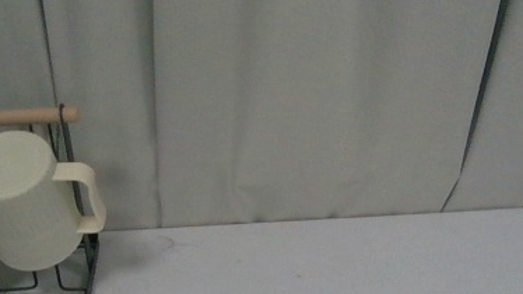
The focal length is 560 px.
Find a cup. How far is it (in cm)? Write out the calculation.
Position in the image: (10, 178)
Endpoints: (0, 133), (68, 254)
Size in the image = sqrt((68 - 0)**2 + (254 - 133)**2) = 139 px
Real size ~ 11.5 cm
Depth = focal length * real size / size in the image = 560 * 11.5 / 139 = 46.3 cm
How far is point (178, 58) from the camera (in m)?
0.508
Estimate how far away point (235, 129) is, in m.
0.563
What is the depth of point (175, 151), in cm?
57.2
